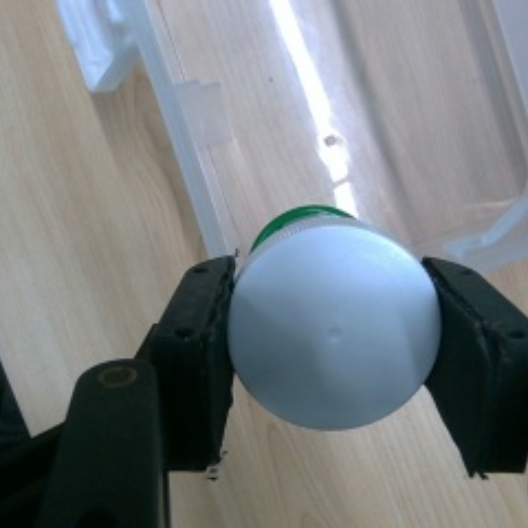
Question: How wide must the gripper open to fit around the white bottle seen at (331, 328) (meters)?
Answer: It's about 0.039 m across.

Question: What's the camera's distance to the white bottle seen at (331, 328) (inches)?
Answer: About 3.4 in from the camera.

